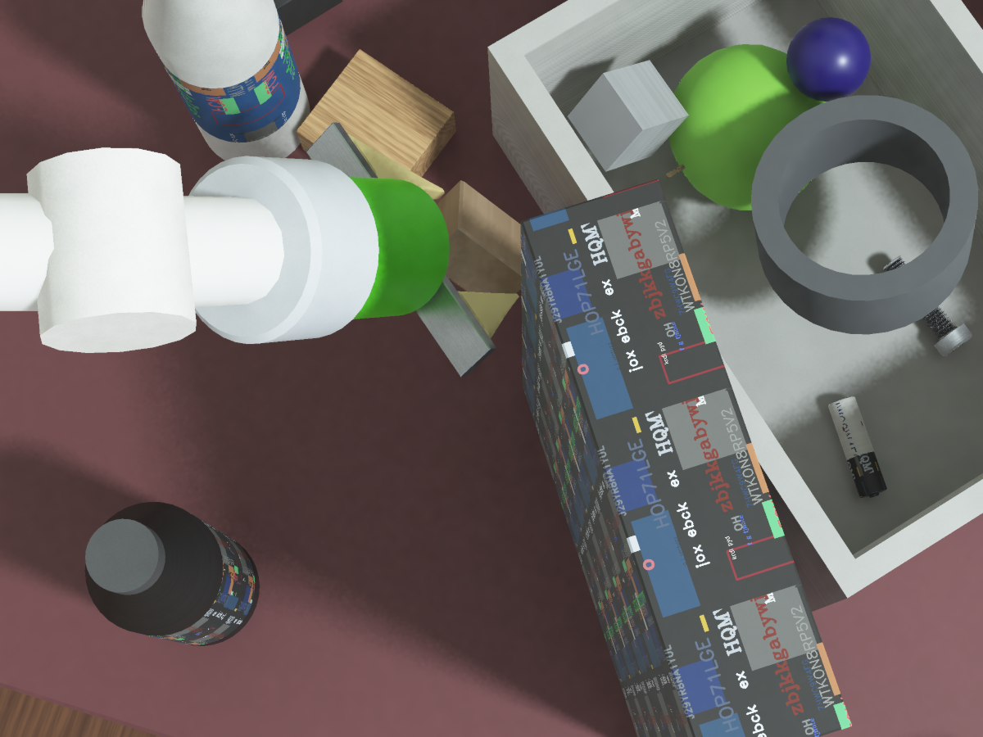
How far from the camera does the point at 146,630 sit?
72.5cm

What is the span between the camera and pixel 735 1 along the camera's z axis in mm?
885

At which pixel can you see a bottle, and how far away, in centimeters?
[170,576], 70.5 centimeters

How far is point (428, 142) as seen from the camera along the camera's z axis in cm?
86.9

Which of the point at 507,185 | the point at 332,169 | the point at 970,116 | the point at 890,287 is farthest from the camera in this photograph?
the point at 507,185

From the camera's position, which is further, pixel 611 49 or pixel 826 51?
pixel 611 49

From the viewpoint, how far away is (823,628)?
2.763 feet

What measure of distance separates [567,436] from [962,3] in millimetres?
293

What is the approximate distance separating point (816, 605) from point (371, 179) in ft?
0.98

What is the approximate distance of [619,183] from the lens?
0.89 m

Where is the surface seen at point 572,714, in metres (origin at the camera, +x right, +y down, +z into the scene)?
(0.040, 0.173, 0.836)

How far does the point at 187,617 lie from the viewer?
2.385 ft

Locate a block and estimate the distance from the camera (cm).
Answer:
(481, 242), 76.3 cm

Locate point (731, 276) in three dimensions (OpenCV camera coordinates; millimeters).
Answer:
(126, -48, 878)

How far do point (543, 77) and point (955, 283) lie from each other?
221 mm

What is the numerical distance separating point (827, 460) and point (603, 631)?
145mm

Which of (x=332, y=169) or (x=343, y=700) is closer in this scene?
(x=332, y=169)

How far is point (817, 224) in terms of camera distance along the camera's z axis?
883 millimetres

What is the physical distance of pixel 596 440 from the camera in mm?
566
